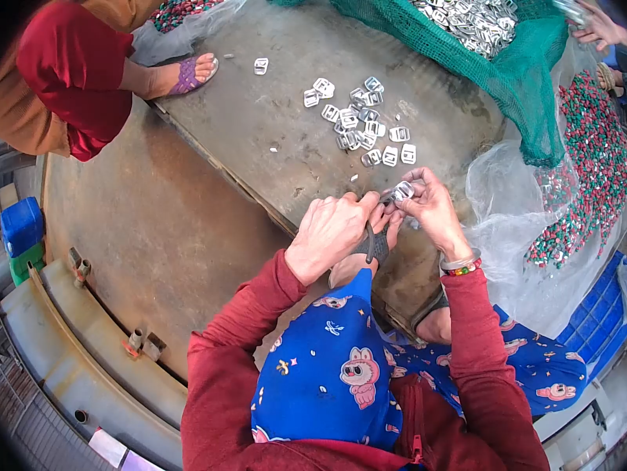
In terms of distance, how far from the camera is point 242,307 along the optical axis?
0.930 ft

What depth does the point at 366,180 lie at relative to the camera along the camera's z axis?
45.8cm

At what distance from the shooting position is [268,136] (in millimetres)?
447

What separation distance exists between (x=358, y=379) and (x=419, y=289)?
1.401ft

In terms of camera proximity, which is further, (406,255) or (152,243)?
(152,243)

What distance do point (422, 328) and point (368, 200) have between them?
39.1 cm

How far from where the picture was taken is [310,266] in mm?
280

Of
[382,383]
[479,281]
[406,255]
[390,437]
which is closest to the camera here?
[390,437]

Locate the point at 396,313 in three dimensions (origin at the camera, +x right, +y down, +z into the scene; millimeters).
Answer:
(207, 197, 558)

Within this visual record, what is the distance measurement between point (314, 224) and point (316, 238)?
0.061 ft

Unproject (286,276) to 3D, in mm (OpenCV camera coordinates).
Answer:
(-31, 47, 274)

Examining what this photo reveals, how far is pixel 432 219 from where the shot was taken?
0.928 feet

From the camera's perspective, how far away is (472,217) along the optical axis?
0.437 metres

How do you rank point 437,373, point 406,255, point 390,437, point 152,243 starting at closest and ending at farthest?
point 390,437, point 437,373, point 406,255, point 152,243

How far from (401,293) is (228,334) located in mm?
405

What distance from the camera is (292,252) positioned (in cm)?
28.6

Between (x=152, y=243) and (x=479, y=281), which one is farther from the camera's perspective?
(x=152, y=243)

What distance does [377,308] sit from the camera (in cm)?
56.6

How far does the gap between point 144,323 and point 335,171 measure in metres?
1.187

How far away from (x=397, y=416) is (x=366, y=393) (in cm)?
4.6

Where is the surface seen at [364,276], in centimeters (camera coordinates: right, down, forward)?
(6.2, 5.1, 28.7)

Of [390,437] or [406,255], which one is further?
[406,255]

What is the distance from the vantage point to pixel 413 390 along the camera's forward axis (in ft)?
0.822
